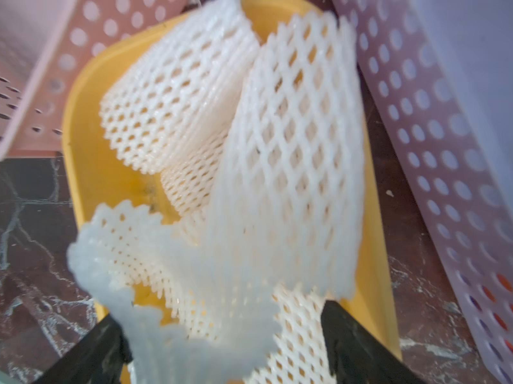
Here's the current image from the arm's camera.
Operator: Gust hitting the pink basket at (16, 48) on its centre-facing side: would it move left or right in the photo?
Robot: left
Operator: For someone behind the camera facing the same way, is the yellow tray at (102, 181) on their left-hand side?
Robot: yes
